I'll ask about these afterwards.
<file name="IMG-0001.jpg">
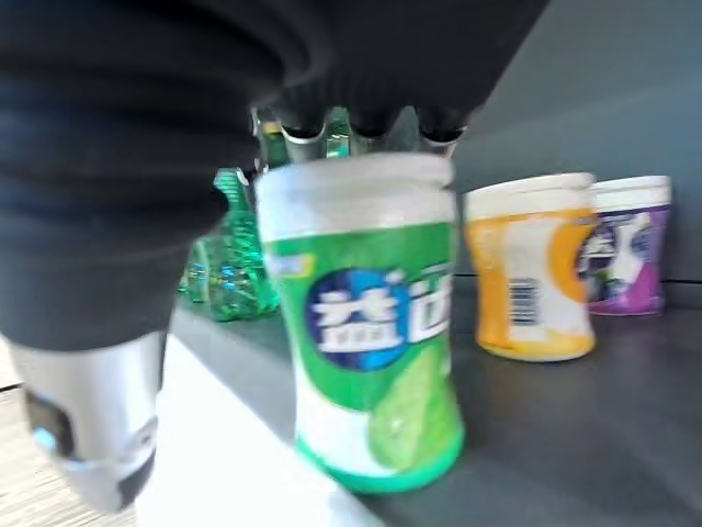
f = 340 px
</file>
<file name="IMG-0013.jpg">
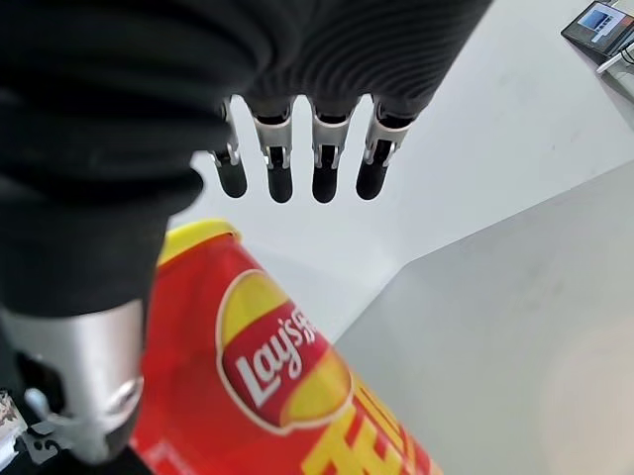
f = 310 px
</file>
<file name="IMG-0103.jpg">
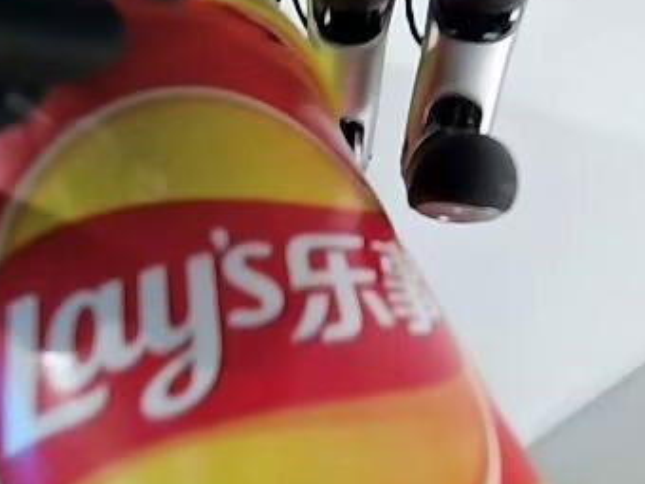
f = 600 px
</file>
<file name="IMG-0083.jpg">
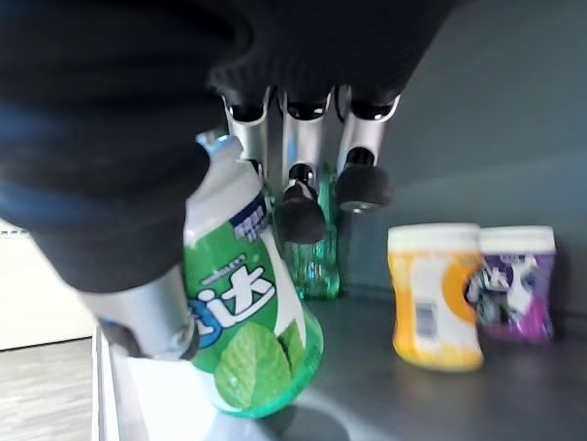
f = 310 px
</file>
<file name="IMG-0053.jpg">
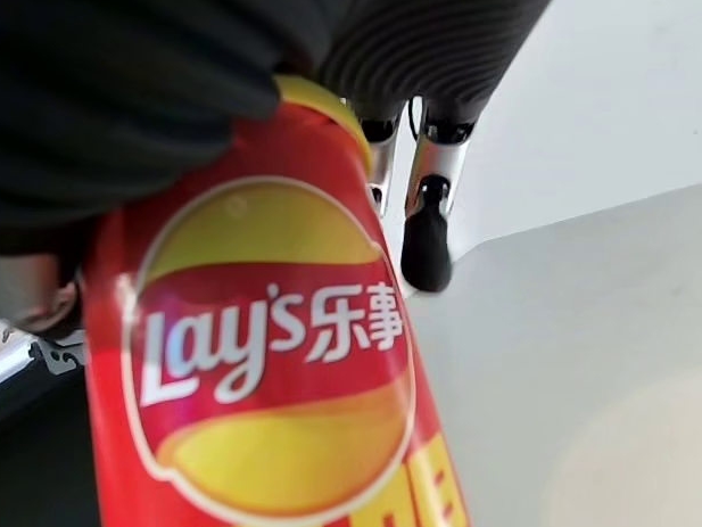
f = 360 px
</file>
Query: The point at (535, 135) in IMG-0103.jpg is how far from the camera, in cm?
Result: 55.7 cm
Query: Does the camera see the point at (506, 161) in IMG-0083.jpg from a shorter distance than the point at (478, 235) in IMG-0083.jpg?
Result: nope
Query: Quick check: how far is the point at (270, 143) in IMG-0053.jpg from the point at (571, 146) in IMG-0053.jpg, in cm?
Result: 75.2 cm
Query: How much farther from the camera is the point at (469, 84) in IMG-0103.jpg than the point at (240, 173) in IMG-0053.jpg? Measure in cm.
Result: 6.1 cm
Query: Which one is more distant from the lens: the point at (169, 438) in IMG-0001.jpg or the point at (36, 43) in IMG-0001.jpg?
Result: the point at (169, 438) in IMG-0001.jpg
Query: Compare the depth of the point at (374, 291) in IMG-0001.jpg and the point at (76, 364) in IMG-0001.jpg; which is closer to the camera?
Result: the point at (76, 364) in IMG-0001.jpg
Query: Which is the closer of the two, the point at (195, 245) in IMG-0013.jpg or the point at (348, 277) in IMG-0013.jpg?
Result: the point at (195, 245) in IMG-0013.jpg
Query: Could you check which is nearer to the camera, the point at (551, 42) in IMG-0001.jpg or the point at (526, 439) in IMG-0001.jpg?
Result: the point at (526, 439) in IMG-0001.jpg
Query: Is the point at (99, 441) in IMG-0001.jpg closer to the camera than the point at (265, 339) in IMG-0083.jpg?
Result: yep
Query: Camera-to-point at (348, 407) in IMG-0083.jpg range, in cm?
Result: 15.3 cm
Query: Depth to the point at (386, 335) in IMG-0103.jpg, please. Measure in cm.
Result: 6.5 cm
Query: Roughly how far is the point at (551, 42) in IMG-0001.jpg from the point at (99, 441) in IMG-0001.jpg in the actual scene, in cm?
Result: 38.7 cm
